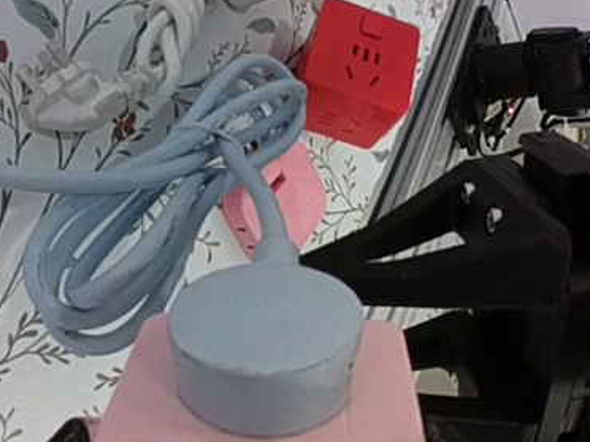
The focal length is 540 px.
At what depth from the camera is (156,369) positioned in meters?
0.10

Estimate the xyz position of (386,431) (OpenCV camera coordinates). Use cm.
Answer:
(1.7, 3.8, 9.1)

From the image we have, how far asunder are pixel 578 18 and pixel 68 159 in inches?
29.06

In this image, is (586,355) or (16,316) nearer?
(586,355)

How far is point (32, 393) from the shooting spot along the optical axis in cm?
20.5

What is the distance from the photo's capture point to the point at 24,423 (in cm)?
20.2

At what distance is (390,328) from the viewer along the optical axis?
0.12m

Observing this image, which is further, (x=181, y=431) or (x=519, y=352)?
(x=519, y=352)

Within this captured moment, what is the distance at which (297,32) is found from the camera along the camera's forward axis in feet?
1.09

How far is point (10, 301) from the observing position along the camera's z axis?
0.20 m

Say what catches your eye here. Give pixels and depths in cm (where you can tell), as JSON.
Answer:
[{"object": "round blue-grey plug", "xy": [264, 347], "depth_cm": 8.9}, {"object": "coiled blue cable", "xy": [145, 213]}]

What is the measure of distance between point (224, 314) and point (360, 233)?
0.08 meters

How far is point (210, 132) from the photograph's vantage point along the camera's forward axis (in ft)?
0.59

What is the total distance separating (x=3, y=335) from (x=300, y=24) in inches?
10.04

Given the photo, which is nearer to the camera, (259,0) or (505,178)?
(505,178)

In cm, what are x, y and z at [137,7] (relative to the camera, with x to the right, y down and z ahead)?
(-7.6, -10.3, 23.9)

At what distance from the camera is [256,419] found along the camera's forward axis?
0.09m

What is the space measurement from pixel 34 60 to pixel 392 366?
0.610 feet
